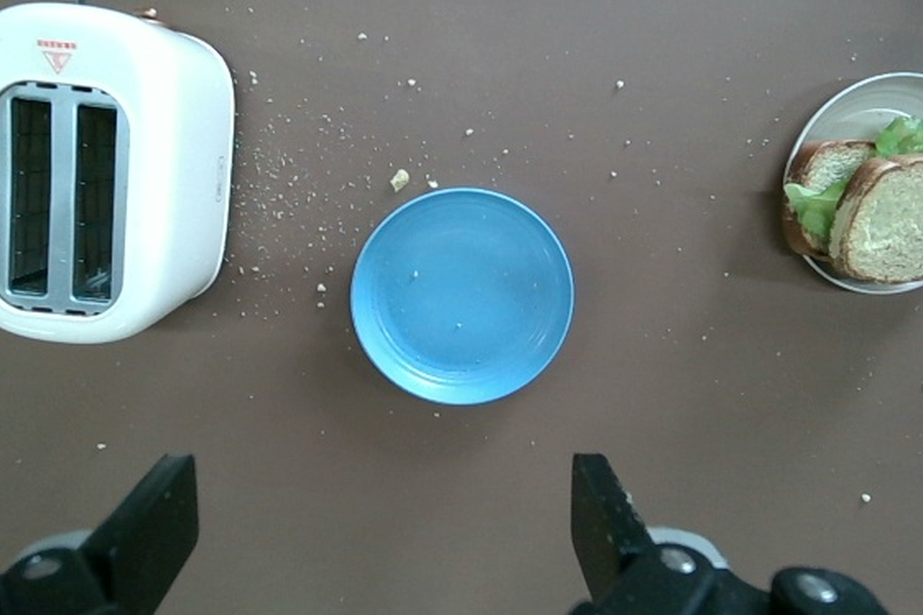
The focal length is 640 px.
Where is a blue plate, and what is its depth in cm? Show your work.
Location: (463, 286)
Edges: (351, 296), (573, 296)
Apparent size = 573 - 351 = 222 px
Physical size ≈ 19.7 cm
Distance = focal length * physical size / apparent size = 640 * 19.7 / 222 = 56.8 cm
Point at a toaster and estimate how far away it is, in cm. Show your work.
Location: (89, 183)
Edges: (74, 342), (96, 8)
Apparent size = sqrt((96 - 74)^2 + (342 - 8)^2) = 335 px
Physical size ≈ 21.6 cm
Distance = focal length * physical size / apparent size = 640 * 21.6 / 335 = 41.3 cm
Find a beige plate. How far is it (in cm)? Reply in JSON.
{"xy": [858, 112], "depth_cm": 56.8}
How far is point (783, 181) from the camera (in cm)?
56.3
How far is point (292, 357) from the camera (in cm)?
59.1
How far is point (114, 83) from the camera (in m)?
0.39
